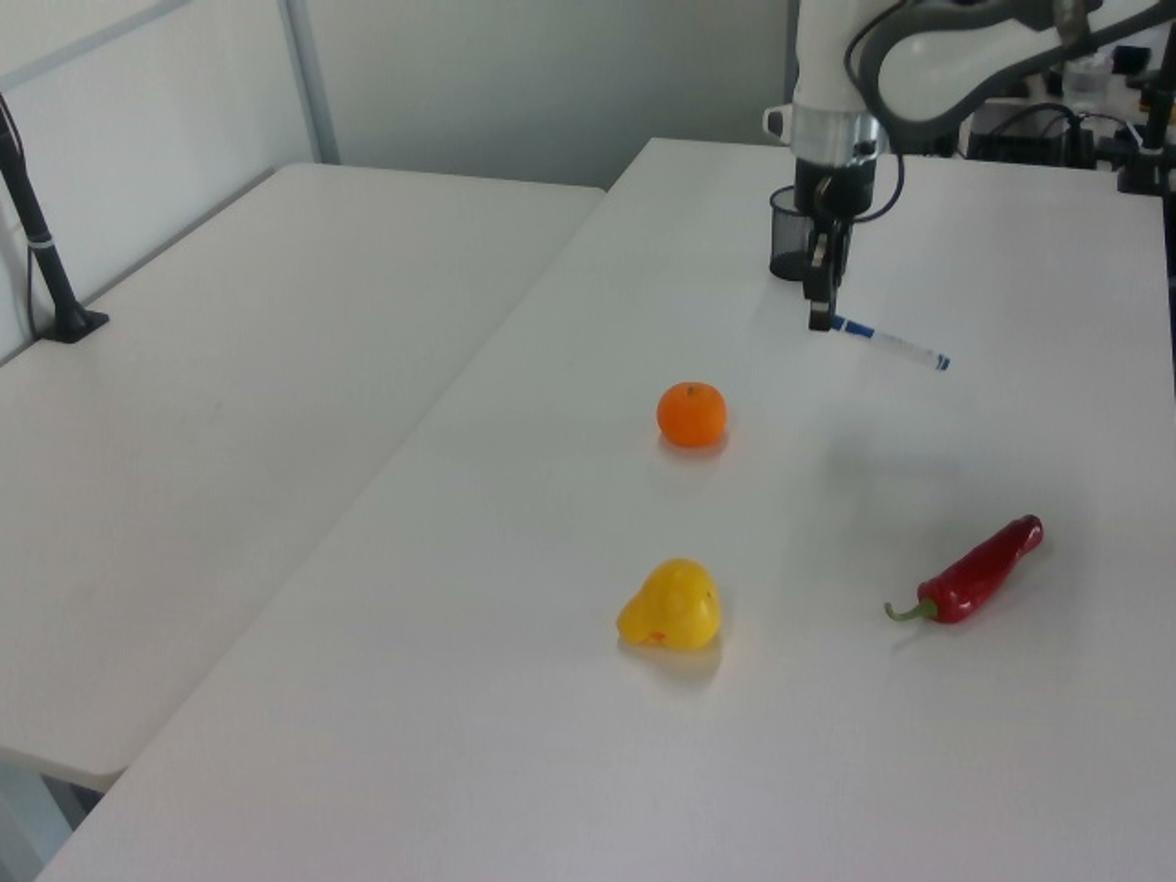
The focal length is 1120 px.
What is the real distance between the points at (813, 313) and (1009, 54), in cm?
33.9
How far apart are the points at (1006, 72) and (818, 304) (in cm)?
31.6
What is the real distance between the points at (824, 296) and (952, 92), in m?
0.268
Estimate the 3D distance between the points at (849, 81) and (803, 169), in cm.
9.5
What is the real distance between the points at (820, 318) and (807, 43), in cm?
27.3
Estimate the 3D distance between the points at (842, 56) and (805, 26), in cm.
4.3
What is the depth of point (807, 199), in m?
1.059
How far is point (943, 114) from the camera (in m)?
0.883
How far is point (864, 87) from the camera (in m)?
0.910
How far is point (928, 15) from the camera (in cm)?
86.6
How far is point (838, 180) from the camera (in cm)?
103.6
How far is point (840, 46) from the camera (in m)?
0.966
